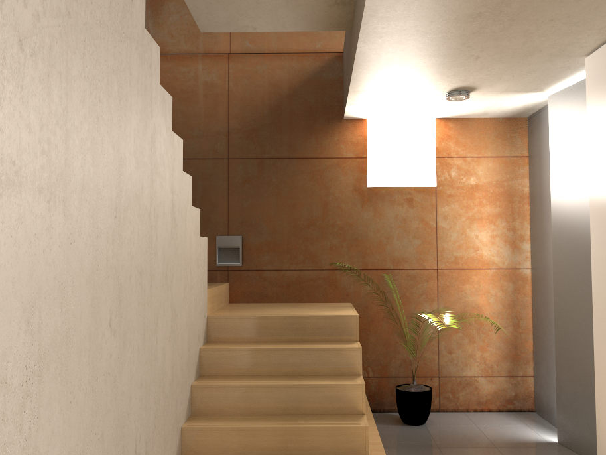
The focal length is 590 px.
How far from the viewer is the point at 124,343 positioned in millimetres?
2361

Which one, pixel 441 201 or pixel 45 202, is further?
pixel 441 201

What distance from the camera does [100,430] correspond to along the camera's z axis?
6.88ft

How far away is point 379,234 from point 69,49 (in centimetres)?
357

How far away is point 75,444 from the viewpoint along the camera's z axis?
74.2 inches

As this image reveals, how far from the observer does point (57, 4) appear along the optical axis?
69.3 inches

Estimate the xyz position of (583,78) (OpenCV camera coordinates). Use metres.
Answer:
(1.90, -1.01, 3.94)

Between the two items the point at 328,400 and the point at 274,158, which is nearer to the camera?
the point at 328,400

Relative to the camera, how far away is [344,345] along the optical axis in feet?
12.7

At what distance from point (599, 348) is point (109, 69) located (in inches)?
117

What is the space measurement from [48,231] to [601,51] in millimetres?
3060

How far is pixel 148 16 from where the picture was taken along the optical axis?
17.4 ft

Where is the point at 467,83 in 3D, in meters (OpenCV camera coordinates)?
(1.14, -1.00, 4.05)

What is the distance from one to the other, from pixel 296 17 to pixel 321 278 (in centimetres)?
225

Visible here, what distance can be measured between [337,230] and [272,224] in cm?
56

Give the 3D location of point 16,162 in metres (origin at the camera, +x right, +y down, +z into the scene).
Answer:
(-0.73, -0.17, 1.52)

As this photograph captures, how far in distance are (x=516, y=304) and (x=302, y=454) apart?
2595 millimetres

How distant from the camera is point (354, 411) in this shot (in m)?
3.53

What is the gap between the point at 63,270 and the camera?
180 cm

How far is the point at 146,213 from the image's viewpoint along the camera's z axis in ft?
8.75

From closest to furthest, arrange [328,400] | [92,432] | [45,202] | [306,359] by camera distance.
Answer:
1. [45,202]
2. [92,432]
3. [328,400]
4. [306,359]

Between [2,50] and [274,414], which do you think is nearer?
[2,50]

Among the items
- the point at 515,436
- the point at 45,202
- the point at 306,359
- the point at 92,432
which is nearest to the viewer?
the point at 45,202
